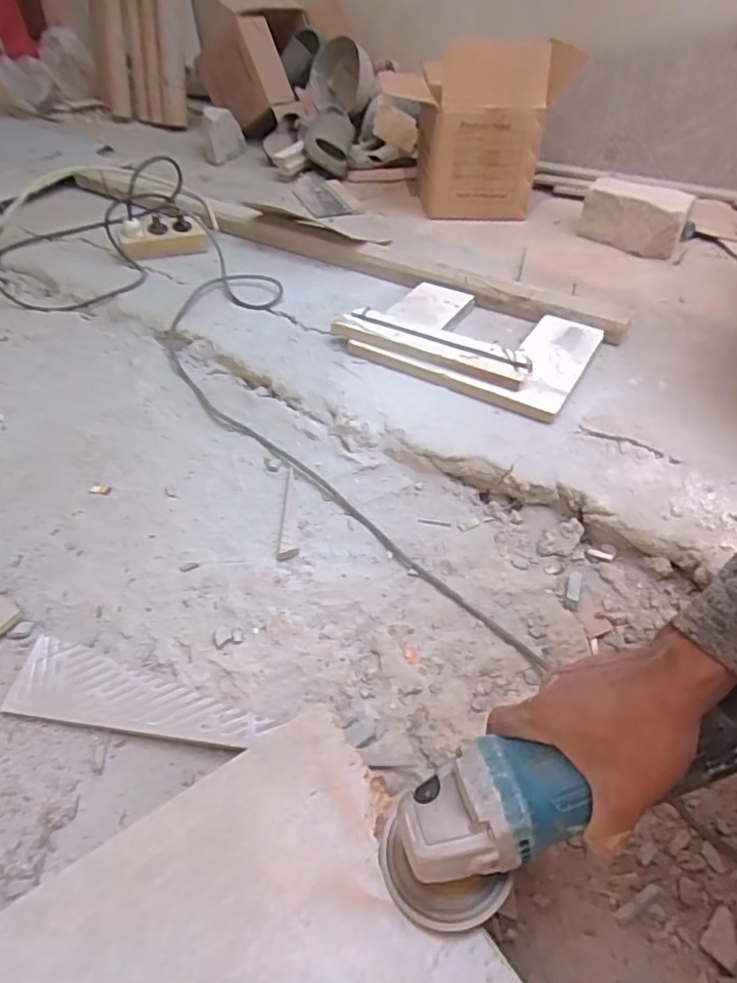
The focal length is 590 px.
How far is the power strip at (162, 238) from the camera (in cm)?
112.0
